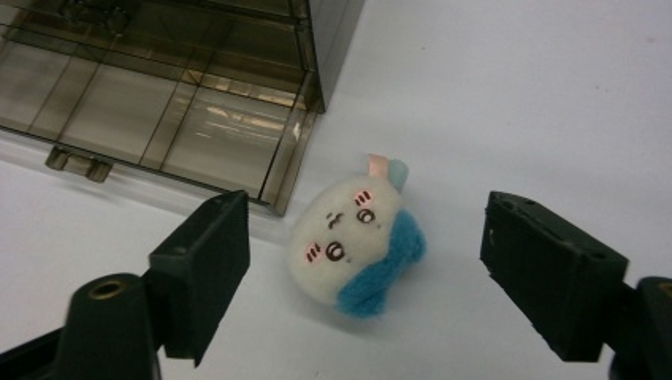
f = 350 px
**Question:** How far away does the small white-and-blue plush toy sit from the point where this was shot (cm)?
**Answer:** 14.3 centimetres

**Question:** How much farther off is the point at column 255, row 86 than the point at column 160, row 285 (cm)?
**Answer:** 14.4 centimetres

